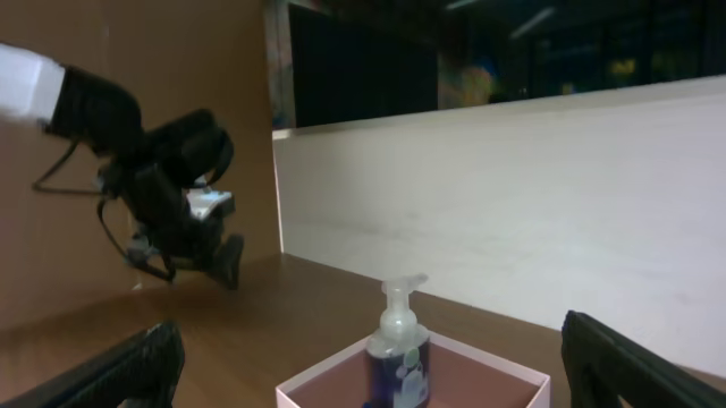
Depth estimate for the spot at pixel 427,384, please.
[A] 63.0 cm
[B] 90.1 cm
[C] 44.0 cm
[C] 44.0 cm
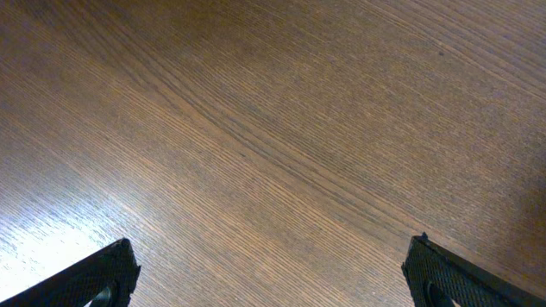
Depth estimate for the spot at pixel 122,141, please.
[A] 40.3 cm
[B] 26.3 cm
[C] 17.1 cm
[B] 26.3 cm
